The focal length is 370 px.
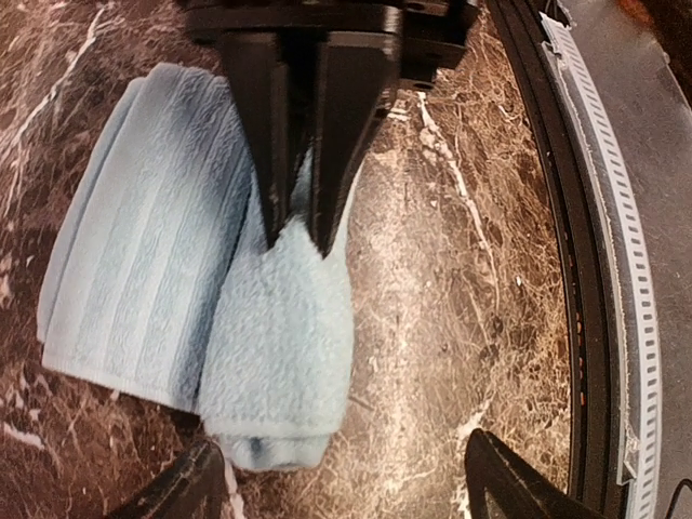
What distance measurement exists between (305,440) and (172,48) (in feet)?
0.756

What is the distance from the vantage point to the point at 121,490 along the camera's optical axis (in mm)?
127

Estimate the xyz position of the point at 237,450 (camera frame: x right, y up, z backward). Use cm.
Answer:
(-3.1, -6.0, -10.4)

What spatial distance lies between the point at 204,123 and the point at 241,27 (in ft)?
0.251

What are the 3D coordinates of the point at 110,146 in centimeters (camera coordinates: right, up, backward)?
(-10.8, 5.5, -14.9)

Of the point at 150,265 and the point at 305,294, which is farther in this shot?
the point at 150,265

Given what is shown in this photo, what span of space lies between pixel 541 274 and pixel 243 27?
21.2 centimetres

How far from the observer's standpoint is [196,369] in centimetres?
13.9

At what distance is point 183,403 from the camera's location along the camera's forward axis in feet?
0.444

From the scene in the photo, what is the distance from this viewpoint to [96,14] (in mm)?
188

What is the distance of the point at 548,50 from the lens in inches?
11.45

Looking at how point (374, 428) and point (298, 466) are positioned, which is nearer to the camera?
point (298, 466)

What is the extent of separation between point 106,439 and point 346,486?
11.4 cm

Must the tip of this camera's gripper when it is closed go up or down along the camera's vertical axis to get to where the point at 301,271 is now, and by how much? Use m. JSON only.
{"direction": "up", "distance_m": 0.050}

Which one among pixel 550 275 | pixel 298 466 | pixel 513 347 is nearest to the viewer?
pixel 298 466

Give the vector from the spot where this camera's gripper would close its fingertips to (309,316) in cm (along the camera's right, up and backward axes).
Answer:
(-1.1, 3.6, -2.6)

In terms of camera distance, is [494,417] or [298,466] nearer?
[298,466]

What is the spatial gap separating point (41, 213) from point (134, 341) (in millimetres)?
93

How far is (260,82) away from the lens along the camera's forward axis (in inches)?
4.01

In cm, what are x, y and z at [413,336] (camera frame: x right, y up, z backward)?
(3.8, -3.8, -18.1)

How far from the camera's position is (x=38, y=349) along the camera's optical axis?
0.134 m

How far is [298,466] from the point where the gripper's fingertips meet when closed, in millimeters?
24

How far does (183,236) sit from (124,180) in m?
0.040

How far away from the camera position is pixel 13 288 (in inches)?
5.38

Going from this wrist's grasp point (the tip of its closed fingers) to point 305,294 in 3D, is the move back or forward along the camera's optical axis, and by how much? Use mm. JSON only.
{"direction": "forward", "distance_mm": 29}

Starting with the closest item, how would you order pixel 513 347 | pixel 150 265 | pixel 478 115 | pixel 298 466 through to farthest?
pixel 298 466, pixel 150 265, pixel 513 347, pixel 478 115

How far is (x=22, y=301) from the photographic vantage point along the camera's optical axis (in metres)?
0.137
